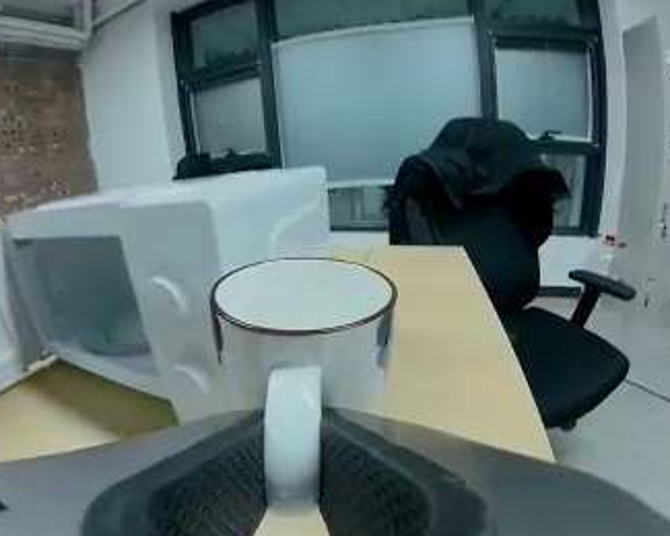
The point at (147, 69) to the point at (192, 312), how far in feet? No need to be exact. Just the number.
11
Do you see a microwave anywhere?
Yes.
